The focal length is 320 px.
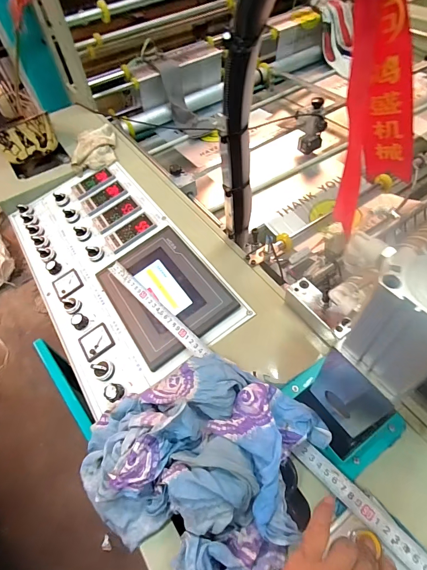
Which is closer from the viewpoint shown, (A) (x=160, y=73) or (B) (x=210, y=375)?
(B) (x=210, y=375)

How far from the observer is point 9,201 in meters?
0.691

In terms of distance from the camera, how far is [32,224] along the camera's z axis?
670mm

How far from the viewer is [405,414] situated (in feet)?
1.269

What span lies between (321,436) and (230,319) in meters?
0.194

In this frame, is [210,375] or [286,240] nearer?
[210,375]

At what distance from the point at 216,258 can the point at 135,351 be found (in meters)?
0.202

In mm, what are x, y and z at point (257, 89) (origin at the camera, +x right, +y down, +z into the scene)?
(149, -665, 1094)

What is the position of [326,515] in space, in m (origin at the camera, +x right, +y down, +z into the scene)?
(0.099, 0.203, 0.283)

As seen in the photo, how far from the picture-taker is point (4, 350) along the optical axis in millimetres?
1668

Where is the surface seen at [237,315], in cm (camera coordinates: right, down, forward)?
(3.5, 4.6, 48.3)

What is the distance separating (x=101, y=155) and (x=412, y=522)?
817mm

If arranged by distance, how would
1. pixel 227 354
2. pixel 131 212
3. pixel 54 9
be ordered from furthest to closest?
1. pixel 54 9
2. pixel 131 212
3. pixel 227 354

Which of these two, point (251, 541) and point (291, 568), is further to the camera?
point (251, 541)

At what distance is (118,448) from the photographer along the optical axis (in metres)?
0.347

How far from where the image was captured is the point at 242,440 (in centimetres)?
33.0

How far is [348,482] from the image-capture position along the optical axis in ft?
1.140

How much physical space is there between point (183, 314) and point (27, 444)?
1.484 meters

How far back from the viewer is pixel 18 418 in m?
1.553

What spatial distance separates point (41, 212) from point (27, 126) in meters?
0.190

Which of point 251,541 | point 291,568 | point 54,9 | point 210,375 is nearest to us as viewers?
point 291,568

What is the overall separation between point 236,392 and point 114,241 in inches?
14.73

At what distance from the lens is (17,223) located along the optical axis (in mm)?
675
